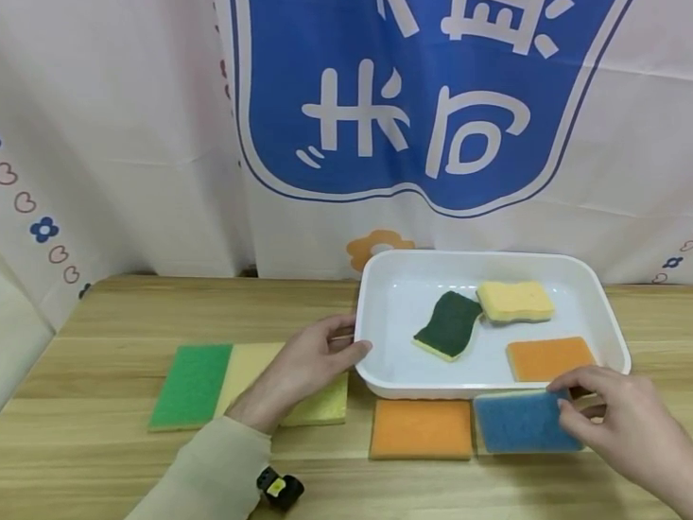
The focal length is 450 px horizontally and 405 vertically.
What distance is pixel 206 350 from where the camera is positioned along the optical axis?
2.132ft

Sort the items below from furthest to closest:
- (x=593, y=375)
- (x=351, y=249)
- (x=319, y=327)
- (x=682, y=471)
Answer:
(x=351, y=249) → (x=319, y=327) → (x=593, y=375) → (x=682, y=471)

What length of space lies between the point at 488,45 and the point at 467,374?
444mm

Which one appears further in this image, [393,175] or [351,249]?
[351,249]

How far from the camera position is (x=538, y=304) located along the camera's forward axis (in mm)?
651

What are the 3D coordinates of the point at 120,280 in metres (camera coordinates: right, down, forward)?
(-0.329, 0.032, 0.784)

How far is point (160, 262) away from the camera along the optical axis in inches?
29.82

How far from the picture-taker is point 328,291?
73.2 centimetres

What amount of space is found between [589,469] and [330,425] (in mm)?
312

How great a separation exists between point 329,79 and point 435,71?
0.109m

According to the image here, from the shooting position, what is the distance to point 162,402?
598 mm

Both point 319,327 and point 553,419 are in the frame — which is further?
point 319,327

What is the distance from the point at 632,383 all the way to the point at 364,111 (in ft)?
1.351

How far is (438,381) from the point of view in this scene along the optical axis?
586 mm

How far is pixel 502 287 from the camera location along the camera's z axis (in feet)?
2.148

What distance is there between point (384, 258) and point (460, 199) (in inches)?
6.34

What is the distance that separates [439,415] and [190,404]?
11.42 inches

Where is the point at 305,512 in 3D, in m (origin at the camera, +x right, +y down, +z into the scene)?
(-0.039, 0.293, 0.511)

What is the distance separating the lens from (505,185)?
22.68 inches

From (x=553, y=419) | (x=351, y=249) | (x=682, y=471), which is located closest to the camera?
(x=682, y=471)

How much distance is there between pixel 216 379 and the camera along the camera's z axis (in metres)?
0.618

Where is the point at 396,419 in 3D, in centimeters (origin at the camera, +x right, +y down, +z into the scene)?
(6.0, 21.2, 55.5)

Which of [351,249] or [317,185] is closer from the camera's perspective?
[317,185]
